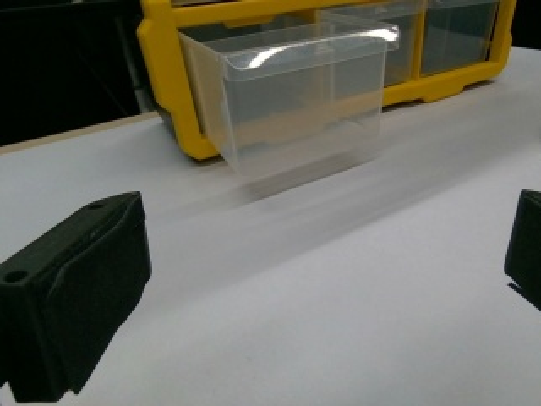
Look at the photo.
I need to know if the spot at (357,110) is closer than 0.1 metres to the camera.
No
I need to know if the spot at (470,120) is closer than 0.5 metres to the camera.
Yes
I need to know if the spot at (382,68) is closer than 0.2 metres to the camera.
No
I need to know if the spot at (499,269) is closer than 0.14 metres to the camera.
No
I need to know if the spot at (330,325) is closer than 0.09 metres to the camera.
No
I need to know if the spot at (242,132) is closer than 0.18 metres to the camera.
No
